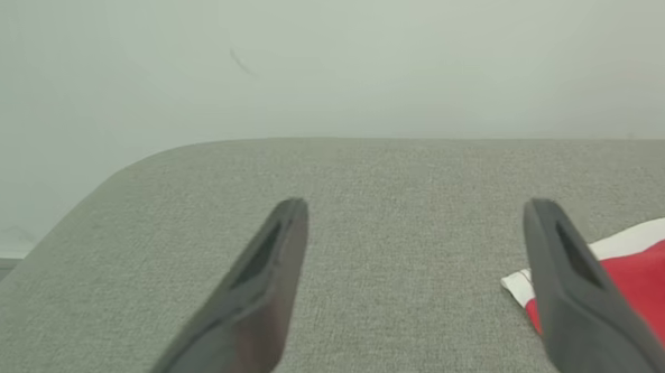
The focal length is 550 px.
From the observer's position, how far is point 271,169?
43.5 centimetres

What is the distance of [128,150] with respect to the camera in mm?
701

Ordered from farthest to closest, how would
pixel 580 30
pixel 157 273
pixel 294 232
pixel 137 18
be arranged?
pixel 137 18 → pixel 580 30 → pixel 157 273 → pixel 294 232

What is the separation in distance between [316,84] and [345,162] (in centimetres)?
20.9

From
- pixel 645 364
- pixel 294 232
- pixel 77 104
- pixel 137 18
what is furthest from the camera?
pixel 77 104

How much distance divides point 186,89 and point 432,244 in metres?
0.42

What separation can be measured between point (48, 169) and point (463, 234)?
597 millimetres

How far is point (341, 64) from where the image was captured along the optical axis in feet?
1.96

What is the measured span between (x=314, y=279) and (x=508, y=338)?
111 millimetres

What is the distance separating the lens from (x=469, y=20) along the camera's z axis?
1.795ft

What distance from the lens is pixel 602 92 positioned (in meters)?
0.56

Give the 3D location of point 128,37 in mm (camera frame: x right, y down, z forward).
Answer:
(-219, -162, 621)

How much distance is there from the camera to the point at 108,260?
14.41 inches

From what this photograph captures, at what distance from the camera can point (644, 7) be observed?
1.673 feet

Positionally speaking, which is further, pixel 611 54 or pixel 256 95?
pixel 256 95

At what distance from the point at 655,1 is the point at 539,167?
26.5 cm

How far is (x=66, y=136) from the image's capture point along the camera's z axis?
2.312 feet

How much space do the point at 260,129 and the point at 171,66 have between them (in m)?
0.12

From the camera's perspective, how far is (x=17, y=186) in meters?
0.76

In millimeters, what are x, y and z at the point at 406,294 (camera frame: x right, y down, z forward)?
(39, 57, 291)

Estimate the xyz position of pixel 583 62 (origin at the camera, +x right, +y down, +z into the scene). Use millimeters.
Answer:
(265, -132, 550)

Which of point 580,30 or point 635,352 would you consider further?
point 580,30

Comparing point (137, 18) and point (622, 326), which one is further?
point (137, 18)
